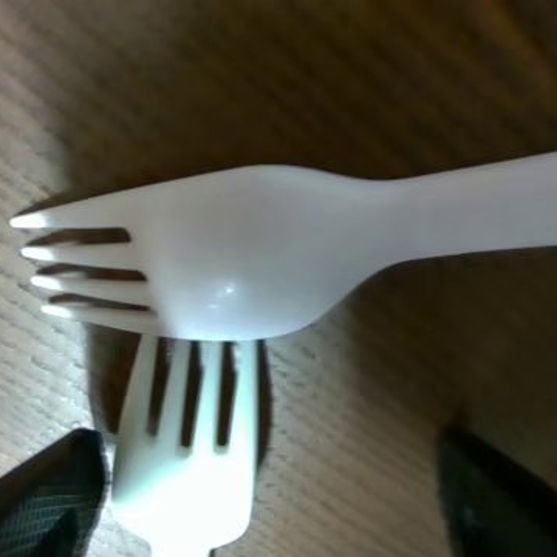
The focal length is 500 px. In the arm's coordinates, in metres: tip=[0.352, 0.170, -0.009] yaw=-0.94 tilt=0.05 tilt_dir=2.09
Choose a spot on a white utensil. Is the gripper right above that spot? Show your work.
White utensil: at (184, 486)
Going straight down, the gripper lands at: (259, 457)
Error right in the picture ≈ -0.013 m
Error up in the picture ≈ -0.001 m
Picture right, in the arm's axes = (cos(yaw), sin(yaw)) = (cos(-0.94), sin(-0.94)) = (0.590, -0.808)
Picture up, in the arm's axes = (-sin(yaw), cos(yaw)) = (0.808, 0.590)
Move = error right * picture right + error up * picture up = -0.013 * (0.590, -0.808) + (-0.001) * (0.808, 0.590) = (-0.008, 0.010) m
Target = tip + move = (0.352, 0.170) + (-0.008, 0.010) = (0.344, 0.180) m
Distance to move = sqrt((-0.008)^2 + 0.010^2) = 0.013 m
Lined up (within 0.02 m)? 0.013 < 0.02, so yes
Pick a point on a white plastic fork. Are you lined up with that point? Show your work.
White plastic fork: at (259, 239)
Going straight down, the gripper lands at: (259, 457)
Error right in the picture ≈ 0.001 m
Error up in the picture ≈ 0.047 m
Picture right, in the arm's axes = (cos(yaw), sin(yaw)) = (cos(-0.94), sin(-0.94)) = (0.590, -0.808)
Picture up, in the arm's axes = (-sin(yaw), cos(yaw)) = (0.808, 0.590)
Move = error right * picture right + error up * picture up = 0.001 * (0.590, -0.808) + 0.047 * (0.808, 0.590) = (0.039, 0.027) m
Target = tip + move = (0.352, 0.170) + (0.039, 0.027) = (0.391, 0.197) m
Distance to move = sqrt(0.039^2 + 0.027^2) = 0.047 m
Lined up (within 0.02 m)? 0.047 >= 0.02, so no
